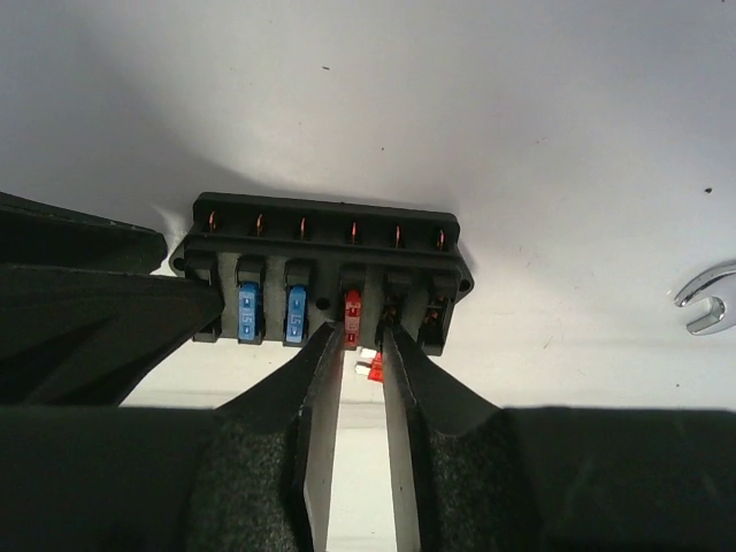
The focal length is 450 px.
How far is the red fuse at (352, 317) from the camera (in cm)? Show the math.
Actual size ≈ 2.0 cm
Opposite edges: (352, 290), (352, 347)
Size in pixels = 347 - 290 = 57 px
Distance = focal length · actual size / size in pixels = 450 · 2.0 / 57 = 15.8 cm
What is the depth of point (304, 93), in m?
0.146
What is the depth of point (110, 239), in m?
0.148
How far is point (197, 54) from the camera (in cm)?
13.9
